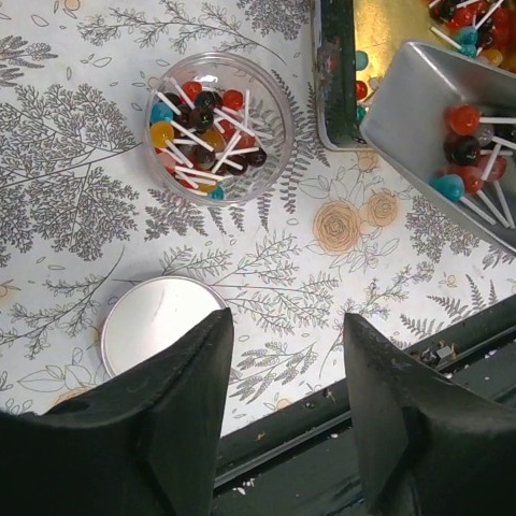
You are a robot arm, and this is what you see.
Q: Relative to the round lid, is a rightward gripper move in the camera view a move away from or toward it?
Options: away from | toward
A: away from
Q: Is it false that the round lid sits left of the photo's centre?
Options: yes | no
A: no
